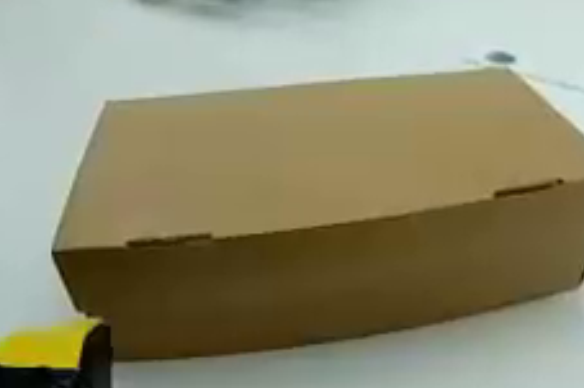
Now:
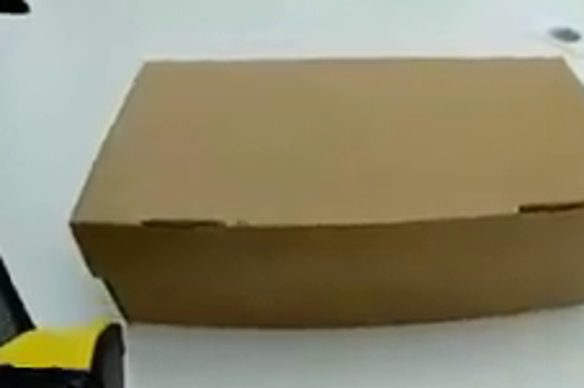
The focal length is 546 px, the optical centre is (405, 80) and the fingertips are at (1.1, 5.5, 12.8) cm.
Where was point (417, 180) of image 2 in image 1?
[390, 180]
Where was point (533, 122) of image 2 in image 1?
[488, 121]
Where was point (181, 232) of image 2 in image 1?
[167, 249]
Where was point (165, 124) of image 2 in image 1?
[135, 157]
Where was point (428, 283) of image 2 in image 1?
[409, 284]
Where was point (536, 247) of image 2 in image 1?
[512, 236]
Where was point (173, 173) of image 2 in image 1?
[151, 198]
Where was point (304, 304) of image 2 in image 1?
[290, 318]
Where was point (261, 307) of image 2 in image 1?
[247, 323]
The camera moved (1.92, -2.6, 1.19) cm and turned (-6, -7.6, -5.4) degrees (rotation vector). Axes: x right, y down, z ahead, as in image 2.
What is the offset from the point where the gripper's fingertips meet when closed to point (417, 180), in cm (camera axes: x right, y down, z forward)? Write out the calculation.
Match in image 1: (390, 180)
Lens distortion: small
Corrected for the turn = (390, 180) rotated by (6, 7.6, 5.4) degrees = (456, 124)
Shift in y = 124 - 180 = -56 px
Pixels from centre = 124 - 80 = 44 px
Depth = (focal length · move down - pixels from centre · move ahead) / shift = (546 · (-2.6) - 44 · 1.19) / (-56) = (-1419.6 - 52.36) / (-56) = -1471.96 / (-56) = 26.3 cm
Right of the camera = (x - centre x) · depth / focal length = (417 - 405) · 26.3 / 546 = 0.6 cm
Down from the camera = (y - centre y) · depth / focal length = (180 - 80) · 26.3 / 546 = 4.8 cm
Offset = (right, down, depth) - fingertips = (0.6, 4.8, 26.3) - (1.1, 5.5, 12.8) = (-0.5, -0.7, 13.5) cm
Would closing now pinch that exact spot? no
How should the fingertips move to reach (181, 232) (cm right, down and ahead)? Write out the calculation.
Match in image 1: (167, 249)
Lens distortion: significant, but it mostly cancels in the depth
Corrected for the turn = (167, 249) rotated by (6, 7.6, 5.4) degrees = (242, 164)
Shift in y = 164 - 232 = -68 px
Pixels from centre = 164 - 80 = 84 px
Depth = (focal length · move down - pixels from centre · move ahead) / shift = (546 · (-2.6) - 84 · 1.19) / (-68) = (-1419.6 - 99.96) / (-68) = -1519.56 / (-68) = 22.3 cm
Right of the camera ≈ -10.1 cm
Down from the camera ≈ 6.8 cm
Offset = (right, down, depth) - fingertips = (-10.1, 6.8, 22.3) - (1.1, 5.5, 12.8) = (-11.2, 1.3, 9.5) cm
Would closing now pinch that exact spot? no
